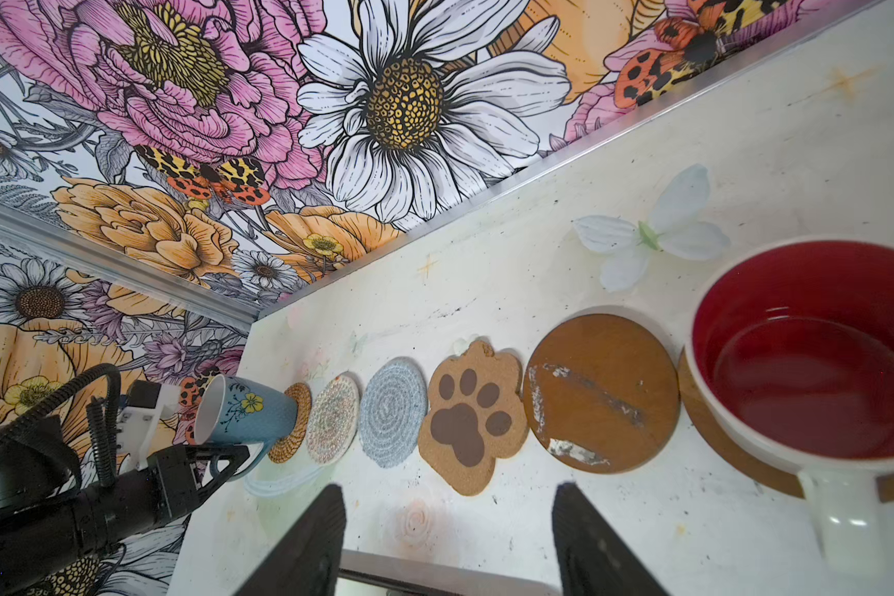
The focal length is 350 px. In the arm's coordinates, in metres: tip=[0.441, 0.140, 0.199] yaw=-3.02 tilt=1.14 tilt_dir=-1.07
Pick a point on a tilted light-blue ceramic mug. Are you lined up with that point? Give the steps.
Tilted light-blue ceramic mug: pixel (254, 411)
Where the gripper would land if lowered vertically: (630, 514)
Offset right in the image ≈ -0.404 m
Offset up in the image ≈ 0.115 m
Image right, in the arm's axes = (cos(yaw), sin(yaw)) = (cos(-3.02), sin(-3.02)) = (-0.993, -0.121)
Image up, in the arm's axes = (-sin(yaw), cos(yaw)) = (0.121, -0.993)
Move = offset right · image right + offset up · image up = -0.404 · (-0.993, -0.121) + 0.115 · (0.121, -0.993) = (0.415, -0.065) m
New position = tip + move = (0.441, 0.140) + (0.415, -0.065) = (0.856, 0.075) m
Distance to move = √(0.415² + (-0.065)²) = 0.420 m
Lined up (within 0.02 m)? 0.420 ≥ 0.02, so no
